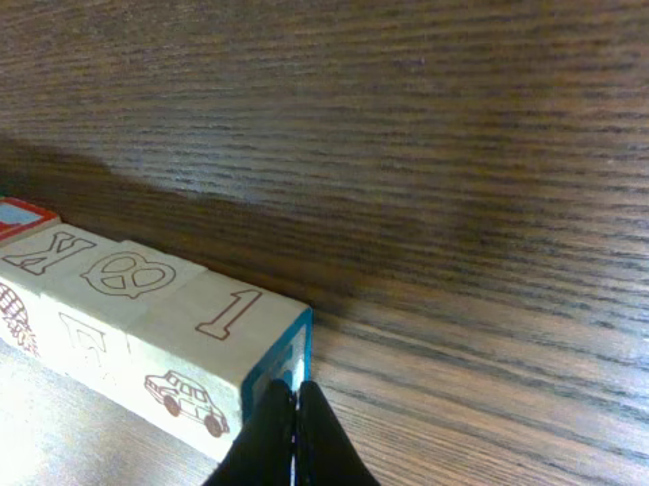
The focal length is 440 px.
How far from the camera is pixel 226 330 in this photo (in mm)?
94

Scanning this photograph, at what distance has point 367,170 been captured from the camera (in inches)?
3.34

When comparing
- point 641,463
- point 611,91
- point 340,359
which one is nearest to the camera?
point 611,91

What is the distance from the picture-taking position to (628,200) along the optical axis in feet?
0.224

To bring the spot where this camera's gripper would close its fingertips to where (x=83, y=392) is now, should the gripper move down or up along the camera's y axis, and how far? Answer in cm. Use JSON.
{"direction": "down", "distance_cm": 3.3}

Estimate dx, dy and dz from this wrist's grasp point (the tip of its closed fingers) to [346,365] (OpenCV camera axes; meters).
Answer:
(0.013, -0.005, 0.014)

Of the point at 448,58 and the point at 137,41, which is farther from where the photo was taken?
the point at 137,41

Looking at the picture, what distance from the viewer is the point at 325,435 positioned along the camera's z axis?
0.068 m

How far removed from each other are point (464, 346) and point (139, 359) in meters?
0.069

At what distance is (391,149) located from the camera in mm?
81

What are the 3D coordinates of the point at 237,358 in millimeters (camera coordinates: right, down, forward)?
(-18, 23, 87)

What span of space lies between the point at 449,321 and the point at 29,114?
5.07 inches

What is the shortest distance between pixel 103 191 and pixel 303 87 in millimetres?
73

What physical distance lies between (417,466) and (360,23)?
0.103 metres

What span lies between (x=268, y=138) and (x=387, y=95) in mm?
27

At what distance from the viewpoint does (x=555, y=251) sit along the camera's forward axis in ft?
0.251

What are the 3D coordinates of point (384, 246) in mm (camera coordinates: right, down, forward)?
(12, 1, 90)

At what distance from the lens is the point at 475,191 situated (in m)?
0.078

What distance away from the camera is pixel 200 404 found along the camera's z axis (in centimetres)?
8.9

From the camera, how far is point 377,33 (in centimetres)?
7.3

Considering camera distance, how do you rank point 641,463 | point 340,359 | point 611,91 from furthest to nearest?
1. point 340,359
2. point 641,463
3. point 611,91

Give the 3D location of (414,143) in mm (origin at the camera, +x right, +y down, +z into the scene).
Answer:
(16, -18, 79)

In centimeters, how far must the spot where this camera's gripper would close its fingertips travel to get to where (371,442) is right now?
3.4

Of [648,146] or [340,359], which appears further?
[340,359]

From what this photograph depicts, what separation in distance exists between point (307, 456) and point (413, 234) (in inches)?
1.74

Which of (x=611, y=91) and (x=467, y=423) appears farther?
(x=467, y=423)

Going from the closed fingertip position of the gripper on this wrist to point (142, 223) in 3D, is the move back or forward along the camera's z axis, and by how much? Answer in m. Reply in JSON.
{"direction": "forward", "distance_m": 0.026}
